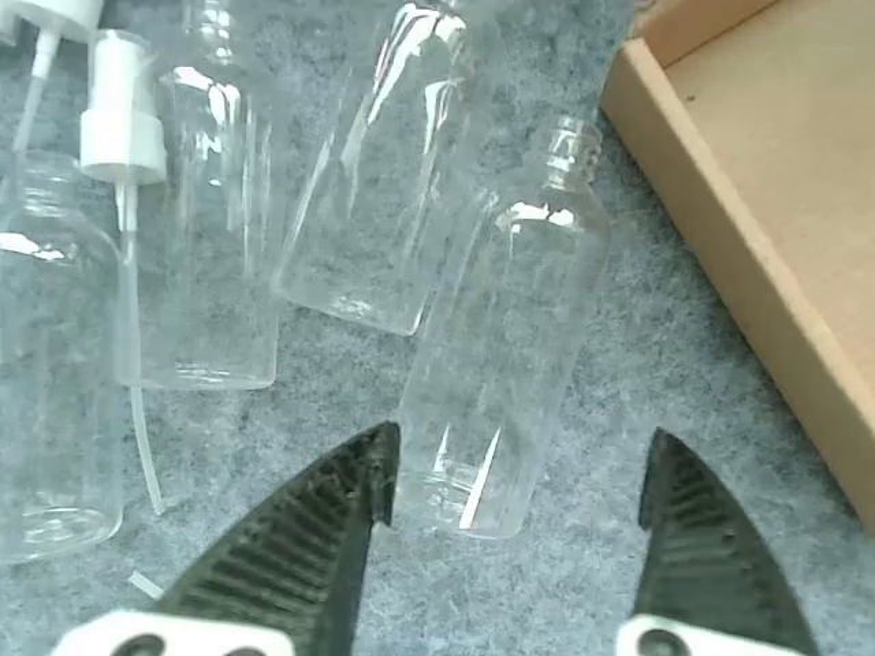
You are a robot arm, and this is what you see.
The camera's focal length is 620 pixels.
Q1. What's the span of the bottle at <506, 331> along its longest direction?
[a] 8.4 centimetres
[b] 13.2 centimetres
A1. b

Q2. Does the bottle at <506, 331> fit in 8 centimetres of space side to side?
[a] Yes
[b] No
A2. a

